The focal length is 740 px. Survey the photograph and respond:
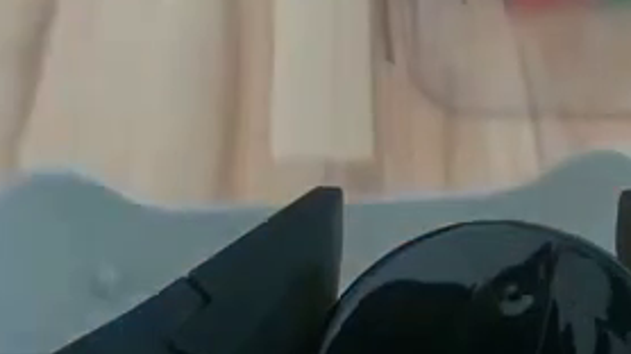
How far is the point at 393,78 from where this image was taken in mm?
323

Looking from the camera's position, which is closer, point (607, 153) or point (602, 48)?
point (607, 153)

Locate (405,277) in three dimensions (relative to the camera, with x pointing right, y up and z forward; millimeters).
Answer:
(10, -11, 80)

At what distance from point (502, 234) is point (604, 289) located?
12mm

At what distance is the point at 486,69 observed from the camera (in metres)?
0.33

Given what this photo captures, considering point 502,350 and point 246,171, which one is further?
point 246,171

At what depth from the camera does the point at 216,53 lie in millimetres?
324

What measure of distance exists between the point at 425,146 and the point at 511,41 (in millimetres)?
76

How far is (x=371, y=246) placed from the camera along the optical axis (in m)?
0.25

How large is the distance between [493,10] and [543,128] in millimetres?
70

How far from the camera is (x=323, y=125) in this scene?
30.9 centimetres

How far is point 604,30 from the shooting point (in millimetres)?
345

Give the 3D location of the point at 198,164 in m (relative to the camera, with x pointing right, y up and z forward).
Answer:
(-0.044, 0.006, 0.297)

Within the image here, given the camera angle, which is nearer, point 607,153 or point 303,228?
point 303,228

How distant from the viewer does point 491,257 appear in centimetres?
7.9

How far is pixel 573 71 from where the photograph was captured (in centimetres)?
33.1

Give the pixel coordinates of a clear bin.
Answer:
(616, 39)
